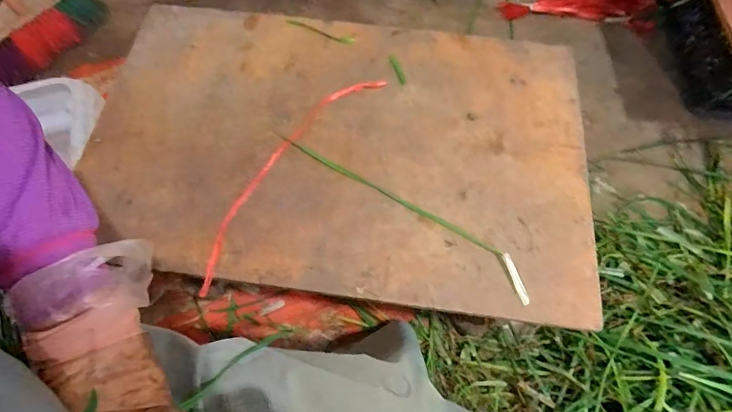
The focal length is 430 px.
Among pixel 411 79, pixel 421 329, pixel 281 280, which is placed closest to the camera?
pixel 281 280

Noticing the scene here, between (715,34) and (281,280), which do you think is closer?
(281,280)

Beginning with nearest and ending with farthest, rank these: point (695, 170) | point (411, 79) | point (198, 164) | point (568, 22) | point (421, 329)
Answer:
point (198, 164) < point (411, 79) < point (421, 329) < point (695, 170) < point (568, 22)

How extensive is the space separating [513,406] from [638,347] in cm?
21.5

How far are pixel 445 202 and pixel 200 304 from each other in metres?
0.506

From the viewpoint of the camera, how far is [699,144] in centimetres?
98.3

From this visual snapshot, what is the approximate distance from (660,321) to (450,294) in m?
0.498

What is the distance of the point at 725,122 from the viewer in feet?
3.321

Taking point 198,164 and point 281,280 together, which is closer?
point 281,280

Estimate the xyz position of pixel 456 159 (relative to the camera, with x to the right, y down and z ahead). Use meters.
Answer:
(0.113, -0.059, 0.540)

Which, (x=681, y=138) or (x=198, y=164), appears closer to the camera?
(x=198, y=164)

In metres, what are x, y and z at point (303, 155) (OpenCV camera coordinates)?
(-0.079, -0.064, 0.534)

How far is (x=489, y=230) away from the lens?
1.642ft

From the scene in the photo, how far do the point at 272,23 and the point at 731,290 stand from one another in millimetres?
882

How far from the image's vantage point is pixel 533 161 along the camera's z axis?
53.8 centimetres

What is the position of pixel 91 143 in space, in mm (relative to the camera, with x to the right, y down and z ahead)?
(-353, -81, 539)

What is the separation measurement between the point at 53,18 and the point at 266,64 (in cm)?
78.7

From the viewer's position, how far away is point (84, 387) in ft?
0.878

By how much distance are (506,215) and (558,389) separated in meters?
0.354

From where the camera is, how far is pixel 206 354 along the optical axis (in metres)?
0.371

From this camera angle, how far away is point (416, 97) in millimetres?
571

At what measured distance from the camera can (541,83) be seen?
23.27 inches

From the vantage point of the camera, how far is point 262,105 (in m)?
0.564
